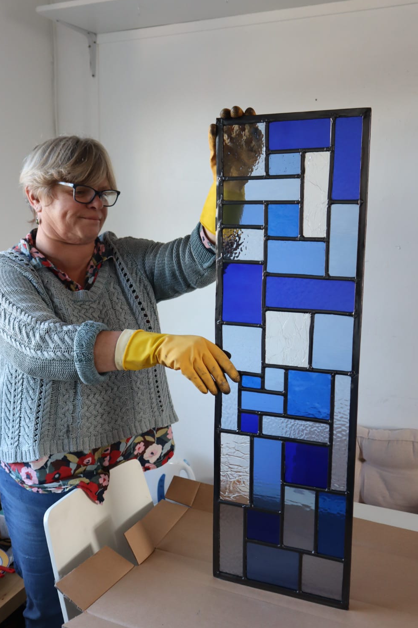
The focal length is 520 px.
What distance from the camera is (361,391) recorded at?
2.08m

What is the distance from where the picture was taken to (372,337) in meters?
2.03

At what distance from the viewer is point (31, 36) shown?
2.20 metres

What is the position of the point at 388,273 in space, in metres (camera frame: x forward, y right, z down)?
(1.98, 0.68, -0.15)

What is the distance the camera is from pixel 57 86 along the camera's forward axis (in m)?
2.38

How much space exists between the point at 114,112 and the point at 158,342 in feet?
5.64

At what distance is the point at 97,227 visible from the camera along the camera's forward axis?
3.95 ft

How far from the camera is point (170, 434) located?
53.3 inches

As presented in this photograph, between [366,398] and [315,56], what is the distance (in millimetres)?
1322

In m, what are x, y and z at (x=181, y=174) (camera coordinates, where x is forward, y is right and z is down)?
(2.23, -0.12, -0.60)

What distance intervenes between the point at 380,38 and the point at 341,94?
22cm

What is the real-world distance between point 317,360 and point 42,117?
6.32 ft

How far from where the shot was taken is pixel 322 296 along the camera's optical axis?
909 mm

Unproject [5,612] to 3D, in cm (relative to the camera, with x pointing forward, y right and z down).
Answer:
(169, -66, 97)

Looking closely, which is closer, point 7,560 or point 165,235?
point 7,560

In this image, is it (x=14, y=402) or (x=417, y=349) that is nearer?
(x=14, y=402)

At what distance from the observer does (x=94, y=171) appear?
1178 millimetres

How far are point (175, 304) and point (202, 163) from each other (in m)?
0.62

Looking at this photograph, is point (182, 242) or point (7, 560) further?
point (7, 560)

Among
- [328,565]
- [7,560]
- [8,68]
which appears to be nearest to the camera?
[328,565]

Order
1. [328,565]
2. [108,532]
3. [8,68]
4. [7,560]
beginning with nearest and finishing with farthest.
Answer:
[328,565] → [108,532] → [7,560] → [8,68]

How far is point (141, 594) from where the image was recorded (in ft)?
3.05

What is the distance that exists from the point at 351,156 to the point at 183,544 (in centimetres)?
83
